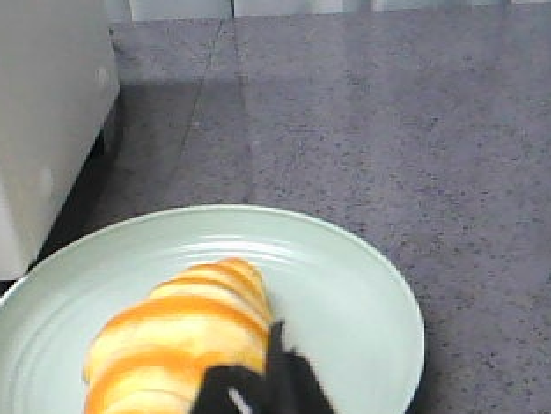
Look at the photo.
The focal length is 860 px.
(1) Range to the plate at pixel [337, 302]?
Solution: About 41.5 centimetres from the camera.
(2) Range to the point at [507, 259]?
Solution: About 44.9 centimetres from the camera.
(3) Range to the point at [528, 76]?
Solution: About 62.1 centimetres from the camera.
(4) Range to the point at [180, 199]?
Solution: About 51.7 centimetres from the camera.
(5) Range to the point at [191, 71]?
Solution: About 66.8 centimetres from the camera.
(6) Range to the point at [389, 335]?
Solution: About 38.5 centimetres from the camera.
